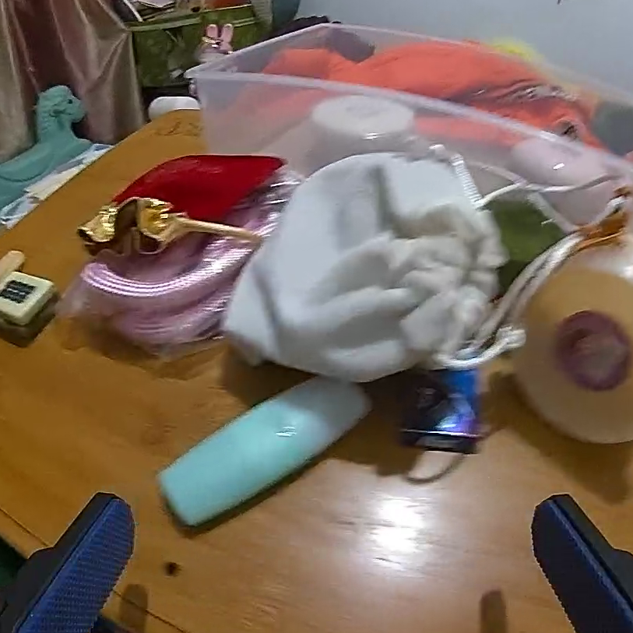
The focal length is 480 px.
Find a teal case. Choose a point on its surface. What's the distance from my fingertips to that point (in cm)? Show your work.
Where the fingertips would meet: pixel (333, 499), depth ≈ 12.9 cm
Teal case: pixel (260, 448), depth ≈ 14.7 cm
Forward = object depth − fingertip depth = 14.7 − 12.9 = 1.8 cm
Right of the fingertips ≈ -2.2 cm
Down from the fingertips ≈ -1.1 cm
Straight-line distance = √(forward² + right² + down²) = √(1.8² + (-2.2)² + (-1.1)²) = 3.0 cm
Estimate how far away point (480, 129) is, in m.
0.18
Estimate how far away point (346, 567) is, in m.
0.14
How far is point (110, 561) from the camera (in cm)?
9.3
